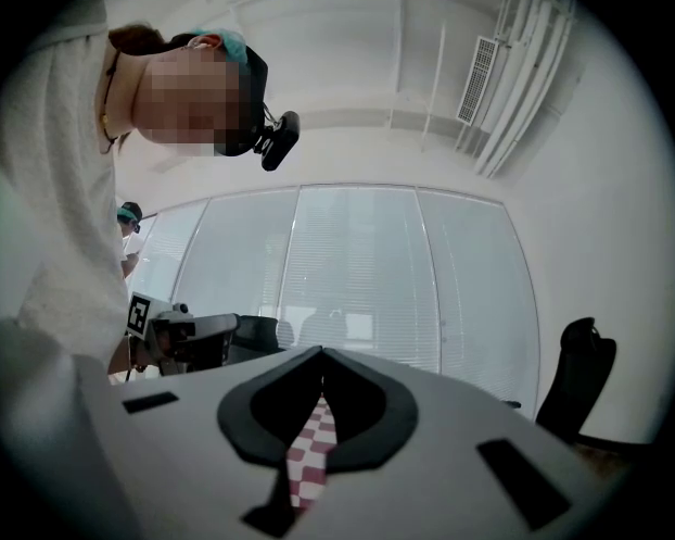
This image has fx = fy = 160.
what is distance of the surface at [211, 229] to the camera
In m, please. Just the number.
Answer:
1.33
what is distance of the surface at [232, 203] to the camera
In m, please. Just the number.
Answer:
1.43
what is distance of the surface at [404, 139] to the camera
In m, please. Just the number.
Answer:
1.67
